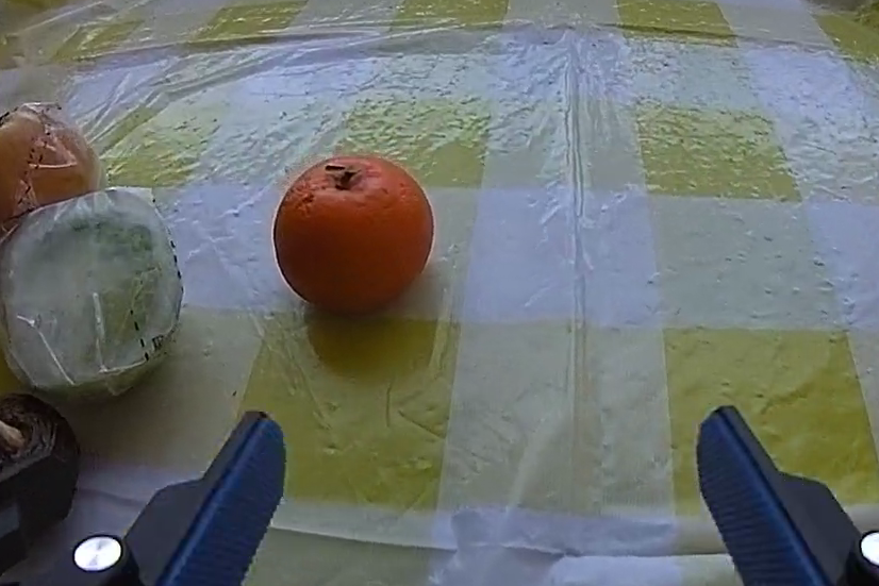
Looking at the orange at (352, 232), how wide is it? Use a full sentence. The estimated width of the orange at (352, 232) is 45 mm.
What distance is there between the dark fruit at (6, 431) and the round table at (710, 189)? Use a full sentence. Between the dark fruit at (6, 431) and the round table at (710, 189), the distance is 227 mm.
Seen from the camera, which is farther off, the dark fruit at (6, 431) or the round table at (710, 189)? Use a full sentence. As for the dark fruit at (6, 431) and the round table at (710, 189), the farther away is the round table.
